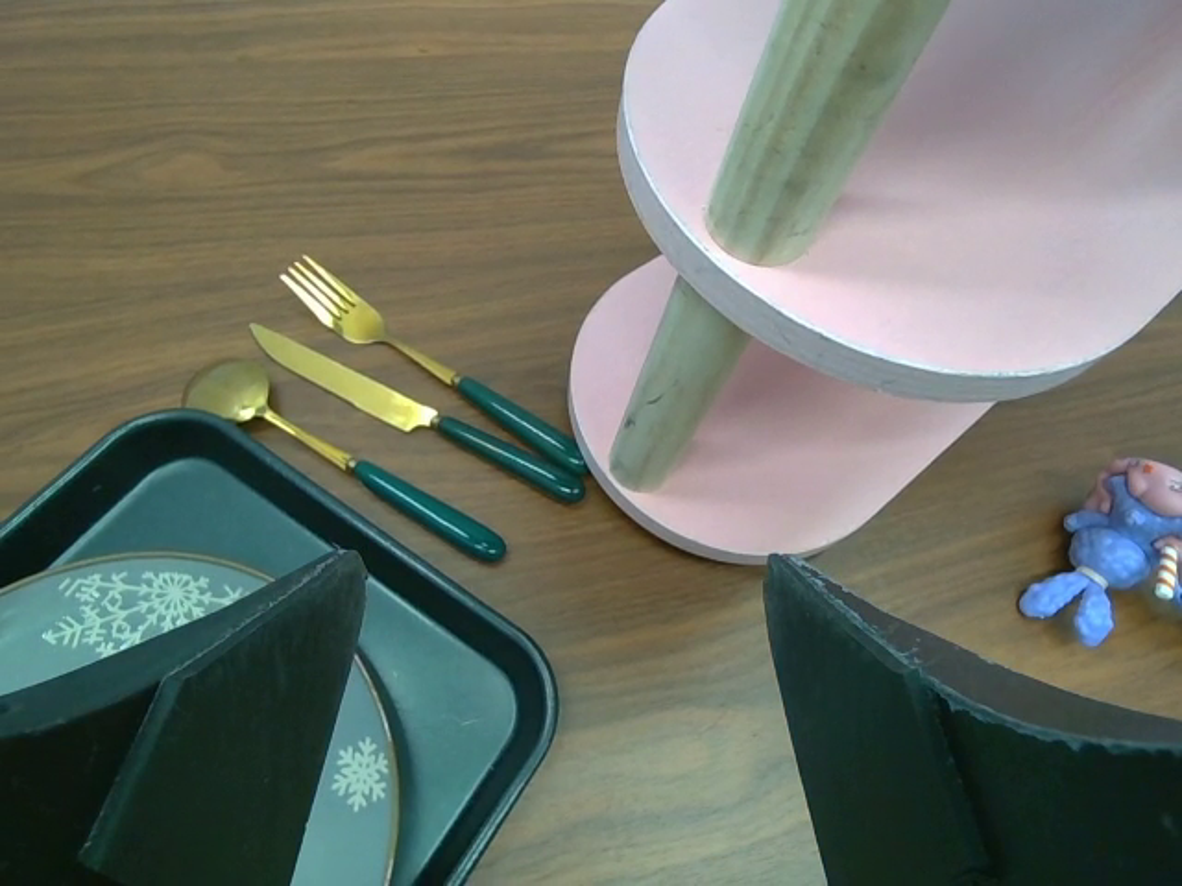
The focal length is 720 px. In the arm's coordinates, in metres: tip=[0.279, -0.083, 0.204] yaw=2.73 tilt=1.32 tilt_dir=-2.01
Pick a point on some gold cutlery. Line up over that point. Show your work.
Gold cutlery: pixel (318, 287)
Spot straight below the gripper: (533, 694)
Error right in the picture: about -0.126 m
Error up in the picture: about 0.210 m
Picture right, in the arm's axes = (cos(yaw), sin(yaw)) = (cos(2.73), sin(2.73)) = (-0.916, 0.400)
Picture up, in the arm's axes = (-sin(yaw), cos(yaw)) = (-0.400, -0.916)
Move = error right * picture right + error up * picture up = -0.126 * (-0.916, 0.400) + 0.210 * (-0.400, -0.916) = (0.031, -0.243) m
Target = tip + move = (0.279, -0.083) + (0.031, -0.243) = (0.310, -0.326) m
Length of the move = sqrt(0.031^2 + (-0.243)^2) = 0.245 m
Already lined up (within 0.02 m)? 0.245 >= 0.02, so no
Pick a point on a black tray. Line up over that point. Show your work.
Black tray: pixel (178, 480)
Spot straight below the gripper: (533, 694)
Error right in the picture: about -0.171 m
Error up in the picture: about 0.094 m
Picture right, in the arm's axes = (cos(yaw), sin(yaw)) = (cos(2.73), sin(2.73)) = (-0.916, 0.400)
Picture up, in the arm's axes = (-sin(yaw), cos(yaw)) = (-0.400, -0.916)
Move = error right * picture right + error up * picture up = -0.171 * (-0.916, 0.400) + 0.094 * (-0.400, -0.916) = (0.119, -0.155) m
Target = tip + move = (0.279, -0.083) + (0.119, -0.155) = (0.398, -0.238) m
Length of the move = sqrt(0.119^2 + (-0.155)^2) = 0.195 m
Already lined up (within 0.02 m)? 0.195 >= 0.02, so no
